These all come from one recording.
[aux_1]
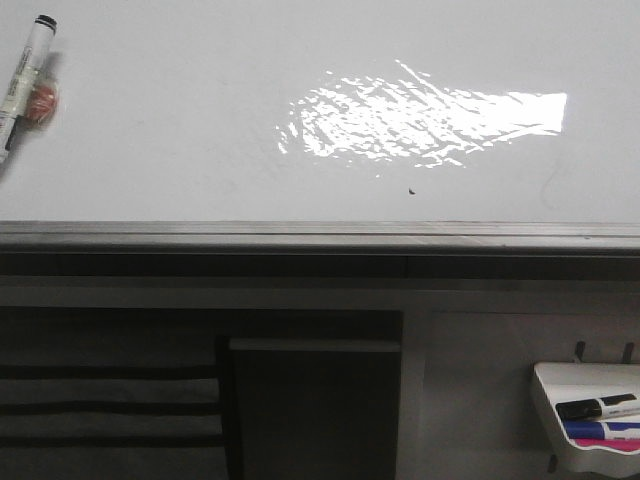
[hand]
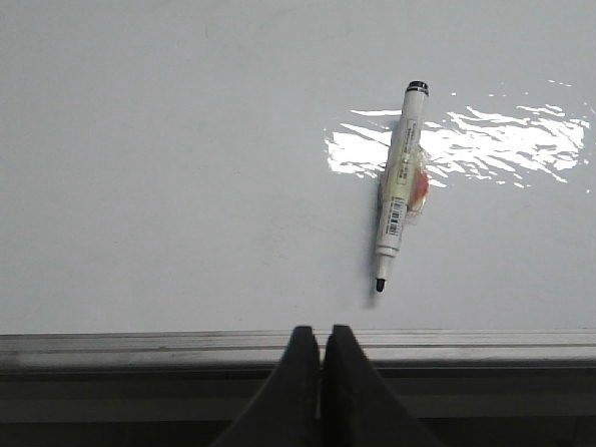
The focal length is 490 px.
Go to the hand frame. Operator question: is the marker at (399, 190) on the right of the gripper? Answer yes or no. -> yes
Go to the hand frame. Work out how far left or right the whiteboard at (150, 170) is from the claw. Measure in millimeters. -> left by 107 mm
